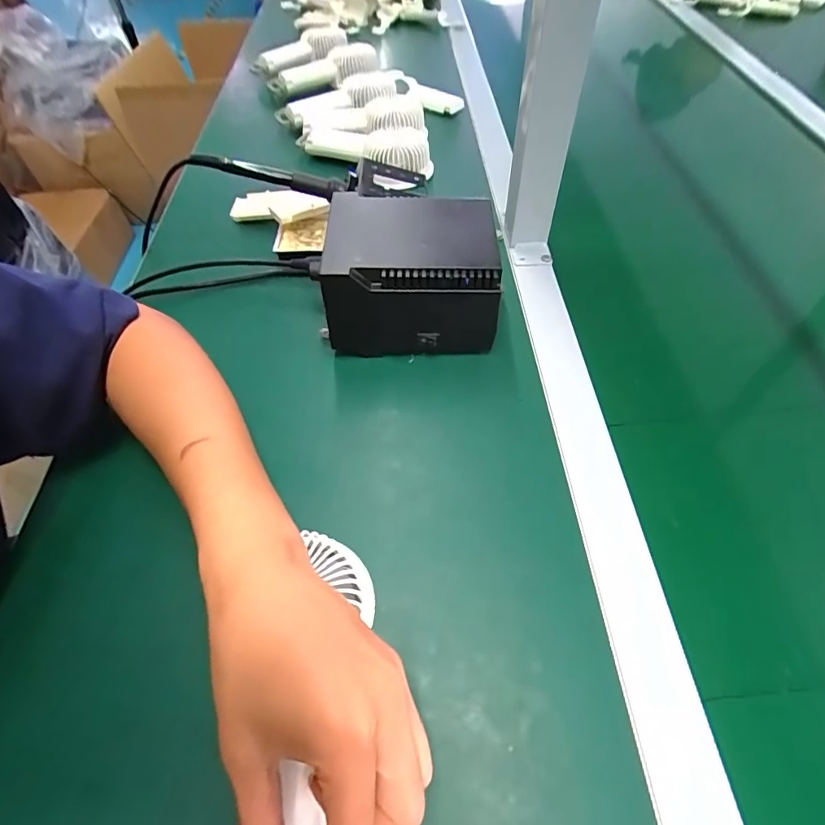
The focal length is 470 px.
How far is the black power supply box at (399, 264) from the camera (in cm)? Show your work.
Opposite edges: (319, 274), (502, 274)
Real size ≈ 16.4 cm
Size in the image = 502 - 319 = 183 px
Depth = focal length * real size / size in the image = 470 * 16.4 / 183 = 42.1 cm
